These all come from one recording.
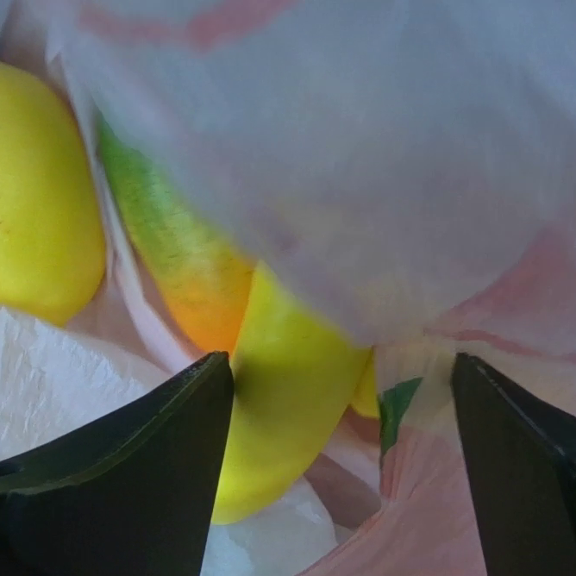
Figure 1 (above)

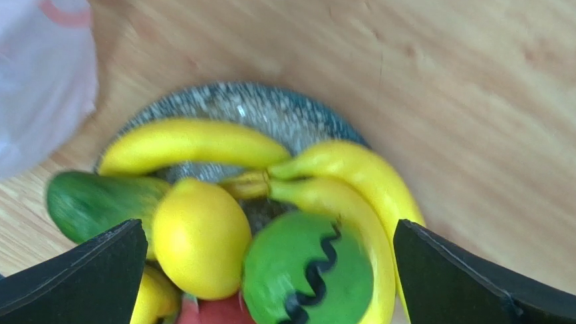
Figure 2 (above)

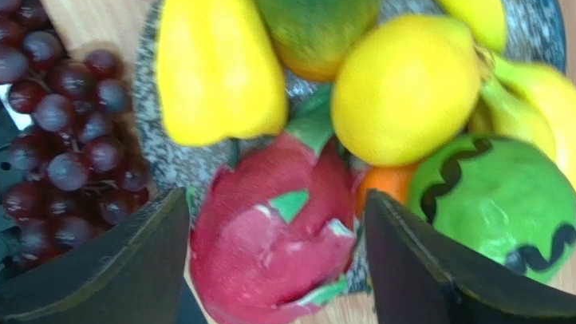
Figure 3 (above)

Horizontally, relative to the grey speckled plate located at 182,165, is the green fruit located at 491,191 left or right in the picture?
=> right
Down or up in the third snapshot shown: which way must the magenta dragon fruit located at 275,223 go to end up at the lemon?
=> up
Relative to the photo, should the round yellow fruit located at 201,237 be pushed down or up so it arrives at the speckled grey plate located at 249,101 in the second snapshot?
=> up
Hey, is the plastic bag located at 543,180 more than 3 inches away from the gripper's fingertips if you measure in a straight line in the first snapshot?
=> yep
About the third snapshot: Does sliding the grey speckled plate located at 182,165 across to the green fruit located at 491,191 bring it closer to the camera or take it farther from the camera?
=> closer
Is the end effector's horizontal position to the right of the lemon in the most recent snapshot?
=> nope
